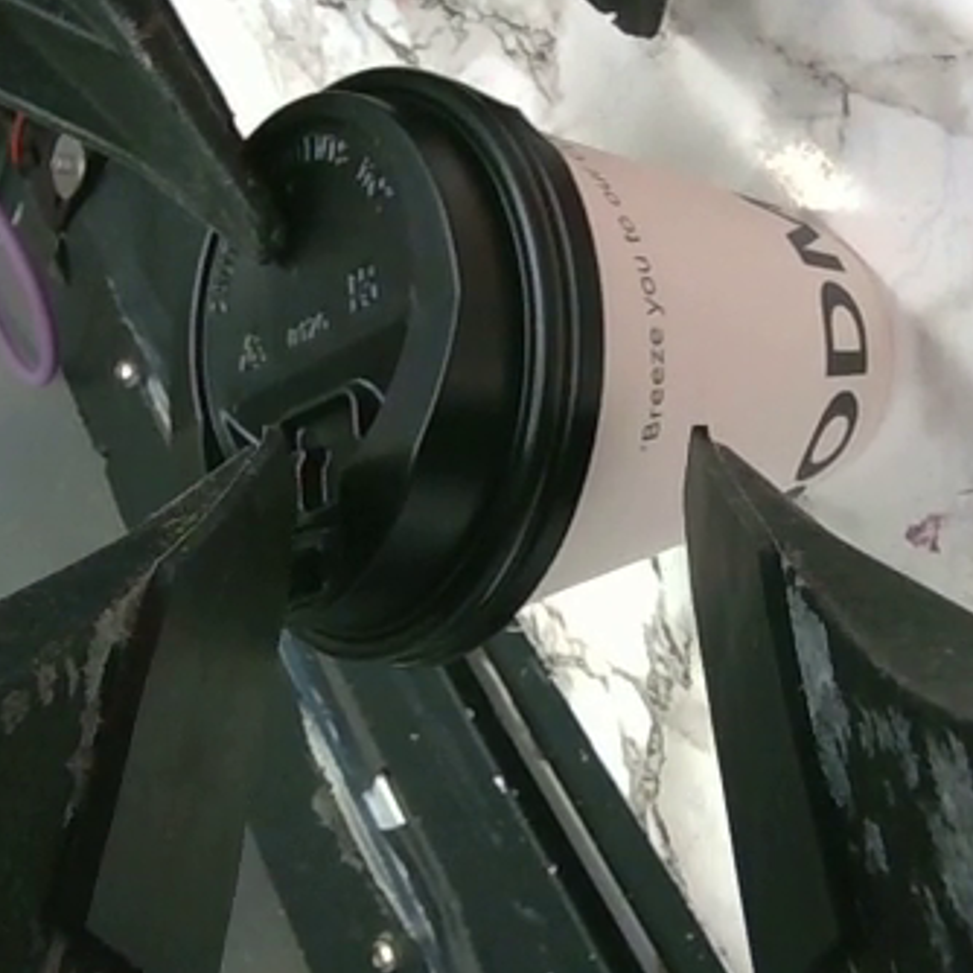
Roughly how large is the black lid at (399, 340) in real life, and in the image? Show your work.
True span ≈ 8.0 cm
Opposite edges: (370, 654), (425, 76)
Span in the image = √((425 - 370)² + (654 - 76)²) = 581 px
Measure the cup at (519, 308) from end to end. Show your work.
True span ≈ 10.3 cm
Opposite edges: (214, 456), (747, 199)
Span in the image = √((747 - 214)² + (456 - 199)²) = 592 px
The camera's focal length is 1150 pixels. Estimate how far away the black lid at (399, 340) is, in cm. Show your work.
Distance from the camera = focal length × true span / span in the image = 1150 × 8.0 / 581 = 15.8 cm
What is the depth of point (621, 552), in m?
0.169
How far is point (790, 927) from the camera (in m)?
0.089
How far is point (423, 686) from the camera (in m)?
0.338
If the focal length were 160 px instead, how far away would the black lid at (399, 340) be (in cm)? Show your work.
Distance from the camera = focal length × true span / span in the image = 160 × 8.0 / 581 = 2.2 cm
